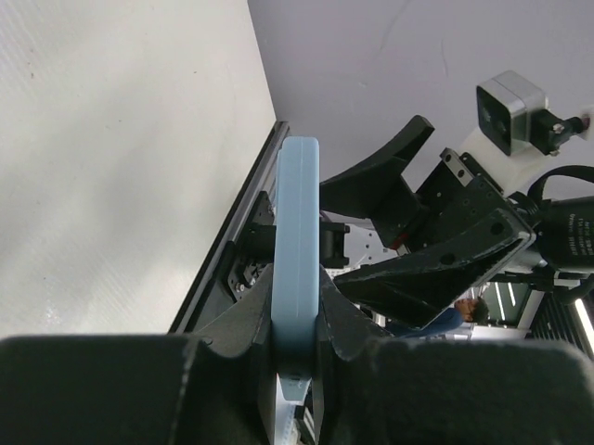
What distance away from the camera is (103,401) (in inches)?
1.21

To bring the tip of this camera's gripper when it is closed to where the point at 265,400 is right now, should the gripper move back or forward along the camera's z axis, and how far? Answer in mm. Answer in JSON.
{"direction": "back", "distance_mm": 65}

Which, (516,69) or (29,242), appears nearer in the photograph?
(29,242)

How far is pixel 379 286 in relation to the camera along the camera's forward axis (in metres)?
0.24

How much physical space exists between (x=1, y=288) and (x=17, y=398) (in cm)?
24.8

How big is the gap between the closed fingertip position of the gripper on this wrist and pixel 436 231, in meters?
0.17

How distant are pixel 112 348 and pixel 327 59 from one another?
2.292 feet

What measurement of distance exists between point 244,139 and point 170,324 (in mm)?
299

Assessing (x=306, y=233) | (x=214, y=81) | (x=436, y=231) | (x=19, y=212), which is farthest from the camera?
(x=214, y=81)

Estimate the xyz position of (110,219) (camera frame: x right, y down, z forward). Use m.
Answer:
(-0.159, -0.008, 0.305)

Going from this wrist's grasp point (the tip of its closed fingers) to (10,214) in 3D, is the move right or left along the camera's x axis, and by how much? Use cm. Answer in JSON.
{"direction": "left", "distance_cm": 17.9}

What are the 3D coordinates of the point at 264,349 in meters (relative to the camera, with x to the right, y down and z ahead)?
(-0.007, 0.026, 0.078)

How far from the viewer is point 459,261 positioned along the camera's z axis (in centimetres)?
22.1

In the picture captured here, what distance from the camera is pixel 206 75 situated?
449mm

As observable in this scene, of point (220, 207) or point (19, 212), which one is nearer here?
point (19, 212)

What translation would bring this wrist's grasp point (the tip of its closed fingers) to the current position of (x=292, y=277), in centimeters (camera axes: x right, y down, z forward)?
(0.0, -0.4, -5.1)

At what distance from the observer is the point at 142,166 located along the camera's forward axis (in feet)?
1.12

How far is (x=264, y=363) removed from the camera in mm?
77

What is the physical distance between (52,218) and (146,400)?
274mm

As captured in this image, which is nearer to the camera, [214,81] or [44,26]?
[44,26]

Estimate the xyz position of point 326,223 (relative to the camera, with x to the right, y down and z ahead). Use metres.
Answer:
(0.037, -0.006, 0.510)

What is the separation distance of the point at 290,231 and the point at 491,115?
8.27 inches

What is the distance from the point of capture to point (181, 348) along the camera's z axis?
3.7 cm

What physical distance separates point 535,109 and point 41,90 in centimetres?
32.3

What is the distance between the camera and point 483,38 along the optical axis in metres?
0.57

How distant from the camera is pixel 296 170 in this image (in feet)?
0.37

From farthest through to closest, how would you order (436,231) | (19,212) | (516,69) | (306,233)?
(516,69), (436,231), (19,212), (306,233)
